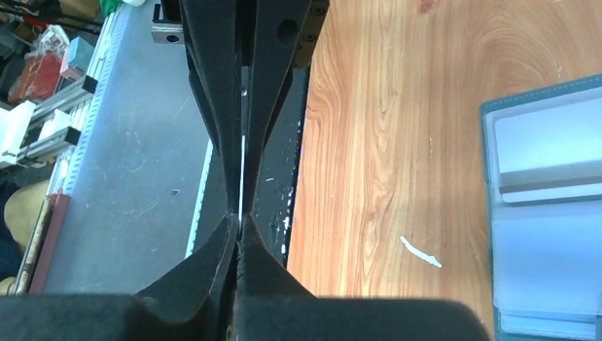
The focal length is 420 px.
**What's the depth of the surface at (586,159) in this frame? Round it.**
about 10 inches

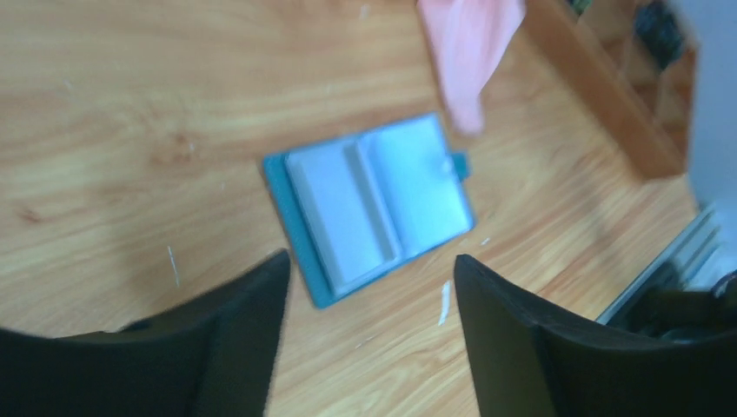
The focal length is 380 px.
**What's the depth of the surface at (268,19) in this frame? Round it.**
about 10 inches

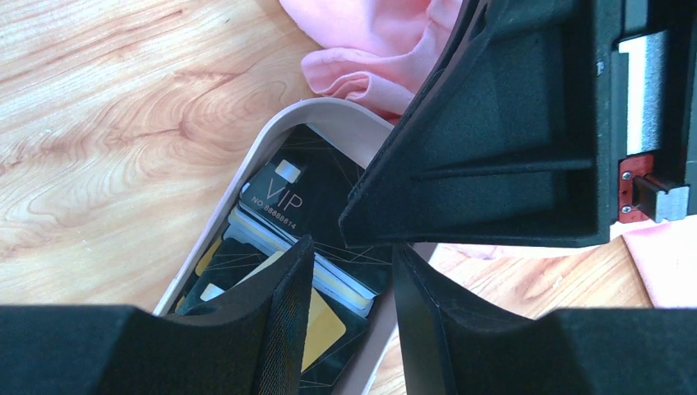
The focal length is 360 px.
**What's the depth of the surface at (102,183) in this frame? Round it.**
about 7 inches

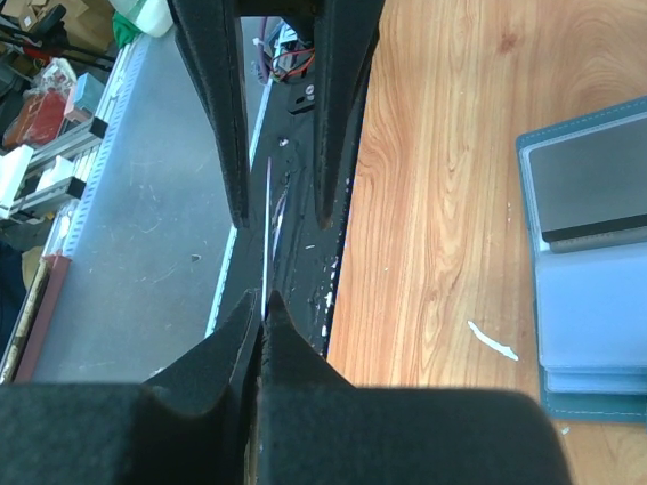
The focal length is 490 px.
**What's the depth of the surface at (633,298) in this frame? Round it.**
about 9 inches

